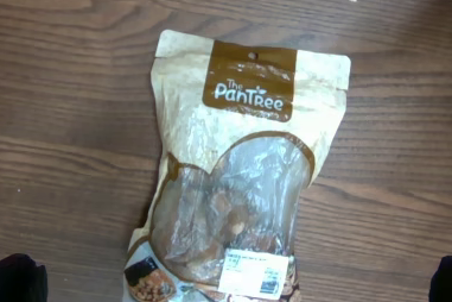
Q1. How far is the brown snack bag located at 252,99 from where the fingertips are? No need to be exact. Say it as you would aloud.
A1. eight inches

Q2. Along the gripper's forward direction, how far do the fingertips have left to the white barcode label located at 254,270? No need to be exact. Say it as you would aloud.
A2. six inches

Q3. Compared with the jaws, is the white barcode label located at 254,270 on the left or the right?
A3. right

